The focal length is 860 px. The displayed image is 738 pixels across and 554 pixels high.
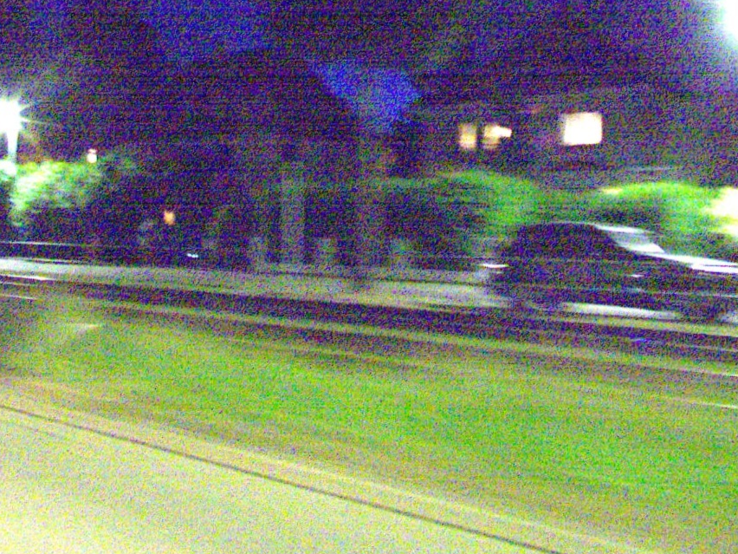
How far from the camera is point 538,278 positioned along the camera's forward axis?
14703mm

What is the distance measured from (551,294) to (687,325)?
2540 mm

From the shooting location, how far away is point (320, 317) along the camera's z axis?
44.4ft

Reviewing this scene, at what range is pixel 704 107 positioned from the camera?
32.3 meters

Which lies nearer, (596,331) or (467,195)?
(596,331)

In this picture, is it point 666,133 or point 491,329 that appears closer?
point 491,329

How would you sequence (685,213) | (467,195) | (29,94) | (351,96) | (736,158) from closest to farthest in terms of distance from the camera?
(351,96), (685,213), (467,195), (736,158), (29,94)

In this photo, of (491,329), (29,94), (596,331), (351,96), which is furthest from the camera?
(29,94)

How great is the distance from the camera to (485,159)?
28680 millimetres

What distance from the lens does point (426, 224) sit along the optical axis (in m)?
24.2

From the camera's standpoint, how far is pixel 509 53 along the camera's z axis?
3661cm

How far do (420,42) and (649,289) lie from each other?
6.22 m

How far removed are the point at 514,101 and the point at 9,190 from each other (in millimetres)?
21709

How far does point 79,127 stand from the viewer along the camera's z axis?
51.1m

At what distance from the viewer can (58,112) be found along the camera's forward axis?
5053 cm

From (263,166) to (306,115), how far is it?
4.54m

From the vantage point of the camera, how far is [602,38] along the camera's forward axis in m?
37.1

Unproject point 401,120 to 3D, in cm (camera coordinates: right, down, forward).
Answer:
(245, -1159, 6580)

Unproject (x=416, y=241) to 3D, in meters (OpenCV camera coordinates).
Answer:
(1.30, -1.00, 24.53)

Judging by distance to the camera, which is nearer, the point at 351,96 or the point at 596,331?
the point at 596,331

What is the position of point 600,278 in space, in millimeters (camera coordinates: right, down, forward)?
(3860, 7, 15031)

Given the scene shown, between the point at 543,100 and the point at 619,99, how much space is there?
2.72m

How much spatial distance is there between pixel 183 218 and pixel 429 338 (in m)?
27.9
